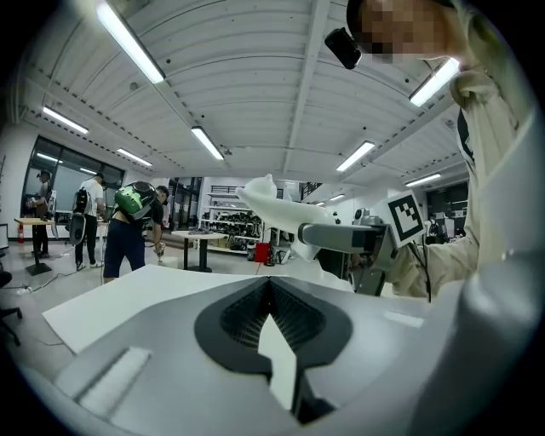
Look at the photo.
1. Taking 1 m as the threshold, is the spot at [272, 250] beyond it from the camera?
yes
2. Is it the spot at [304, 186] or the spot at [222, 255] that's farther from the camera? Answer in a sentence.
I'd go with the spot at [304, 186].
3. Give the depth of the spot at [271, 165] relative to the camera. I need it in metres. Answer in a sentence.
I'd estimate 3.8 m.
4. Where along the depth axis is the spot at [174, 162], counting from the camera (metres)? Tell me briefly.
Around 3.5 m.
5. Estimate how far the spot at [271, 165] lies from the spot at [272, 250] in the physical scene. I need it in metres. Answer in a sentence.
It comes to 2.6 m.
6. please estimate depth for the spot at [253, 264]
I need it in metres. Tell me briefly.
3.1 m, roughly.
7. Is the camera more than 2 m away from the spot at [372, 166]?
yes
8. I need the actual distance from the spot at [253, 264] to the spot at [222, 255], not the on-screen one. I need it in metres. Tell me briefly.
Approximately 1.1 m.
